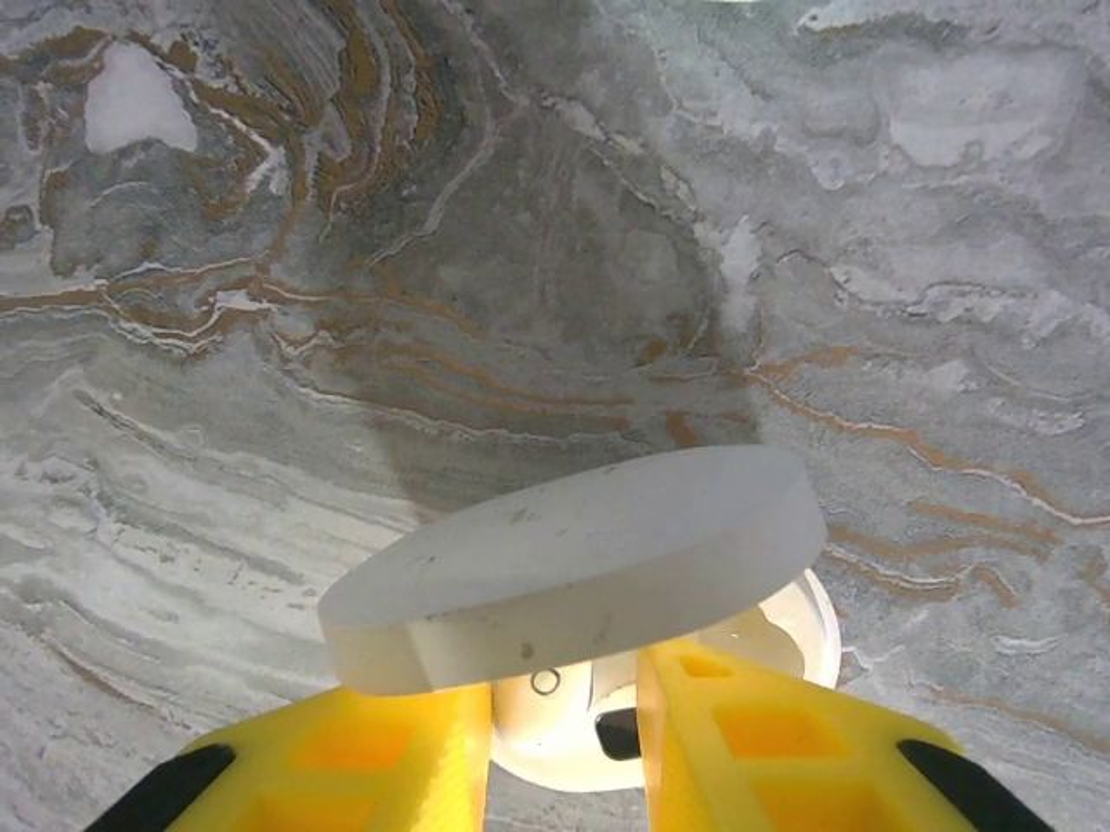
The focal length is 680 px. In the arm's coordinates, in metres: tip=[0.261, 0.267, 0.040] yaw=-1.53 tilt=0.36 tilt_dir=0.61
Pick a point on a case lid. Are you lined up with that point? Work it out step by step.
Case lid: at (626, 555)
Where the gripper would land: (564, 673)
Offset right in the image ≈ 0.011 m
Offset up in the image ≈ 0.027 m
Image right, in the arm's axes = (cos(yaw), sin(yaw)) = (cos(-1.53), sin(-1.53)) = (0.041, -0.999)
Image up, in the arm's axes = (-sin(yaw), cos(yaw)) = (0.999, 0.041)
Move = offset right * image right + offset up * image up = 0.011 * (0.041, -0.999) + 0.027 * (0.999, 0.041) = (0.027, -0.010) m
Goal = tip + move = (0.261, 0.267) + (0.027, -0.010) = (0.288, 0.257) m
Length of the move = sqrt(0.027^2 + (-0.010)^2) = 0.029 m
Lined up (within 0.02 m)? 0.029 >= 0.02, so no
